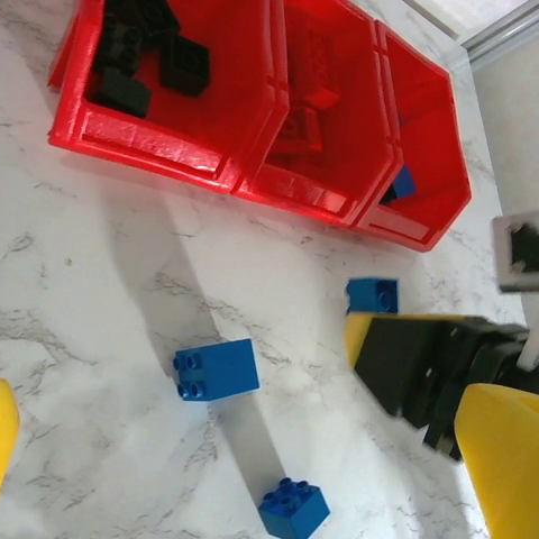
I need to point straight at the translucent red plastic bin located at (372, 101). How much left/right, how much up/down in millimeters? Format: JSON Use signs: + is right and down. -> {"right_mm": 108, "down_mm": -15}
does the larger blue brick located at (217, 371) fall within 320 mm of gripper tips
Format: JSON -> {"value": true}
Would the hand remain short of the translucent red plastic bin located at (372, 101) following a 140 mm forward move along its axis? Format: JSON -> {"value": true}
